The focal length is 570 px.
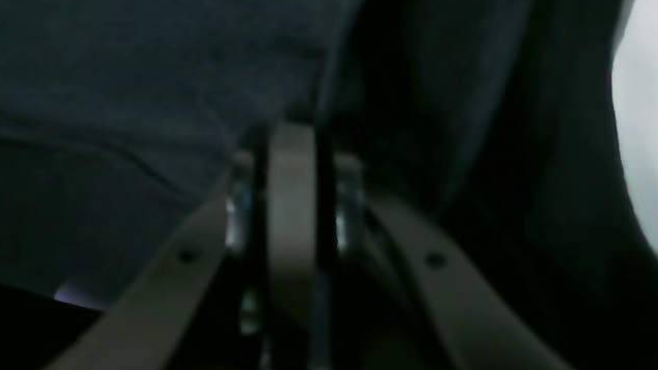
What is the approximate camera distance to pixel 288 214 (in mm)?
95

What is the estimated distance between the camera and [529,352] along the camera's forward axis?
0.217ft

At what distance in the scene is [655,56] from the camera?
0.506ft

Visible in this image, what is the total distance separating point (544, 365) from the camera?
0.212ft

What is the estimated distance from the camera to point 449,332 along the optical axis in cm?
6.9

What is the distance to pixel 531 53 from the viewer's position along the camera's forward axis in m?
0.146

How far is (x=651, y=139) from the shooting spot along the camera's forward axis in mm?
156
